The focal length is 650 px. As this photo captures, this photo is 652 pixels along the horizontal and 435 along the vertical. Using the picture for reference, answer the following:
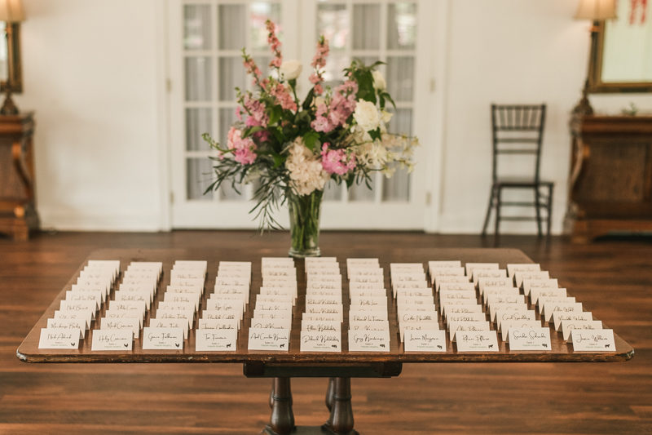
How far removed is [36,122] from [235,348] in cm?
428

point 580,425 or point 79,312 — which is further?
point 580,425

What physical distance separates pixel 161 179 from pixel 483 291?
12.6 feet

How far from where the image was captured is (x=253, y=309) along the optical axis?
1564 millimetres

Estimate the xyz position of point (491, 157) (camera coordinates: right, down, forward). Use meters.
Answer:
(1.28, -0.47, 5.03)

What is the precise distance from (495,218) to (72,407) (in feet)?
11.9

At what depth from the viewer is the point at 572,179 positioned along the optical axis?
16.0ft

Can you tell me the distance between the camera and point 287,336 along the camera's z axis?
1.41 metres

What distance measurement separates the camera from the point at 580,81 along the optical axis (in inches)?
195

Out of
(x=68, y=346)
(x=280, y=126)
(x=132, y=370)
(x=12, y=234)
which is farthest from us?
(x=12, y=234)

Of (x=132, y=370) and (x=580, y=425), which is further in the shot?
(x=132, y=370)

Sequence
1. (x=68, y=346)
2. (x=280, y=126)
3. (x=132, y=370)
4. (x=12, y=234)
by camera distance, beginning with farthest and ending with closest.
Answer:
(x=12, y=234) > (x=132, y=370) > (x=280, y=126) > (x=68, y=346)

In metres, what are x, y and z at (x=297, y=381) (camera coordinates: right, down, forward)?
(-0.11, 0.66, 2.61)

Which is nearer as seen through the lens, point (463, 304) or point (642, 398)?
point (463, 304)

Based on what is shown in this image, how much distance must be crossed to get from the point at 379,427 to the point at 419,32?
11.2ft

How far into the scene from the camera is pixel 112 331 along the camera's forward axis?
138 centimetres

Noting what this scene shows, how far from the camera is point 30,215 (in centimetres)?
494

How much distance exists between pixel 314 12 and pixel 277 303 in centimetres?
373

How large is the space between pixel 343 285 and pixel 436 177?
11.2 ft

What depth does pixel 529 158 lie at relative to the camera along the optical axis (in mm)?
5016

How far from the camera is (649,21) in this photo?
483cm

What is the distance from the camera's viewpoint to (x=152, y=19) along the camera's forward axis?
4871mm

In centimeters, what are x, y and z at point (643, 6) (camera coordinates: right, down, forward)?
(236, -156, 482)
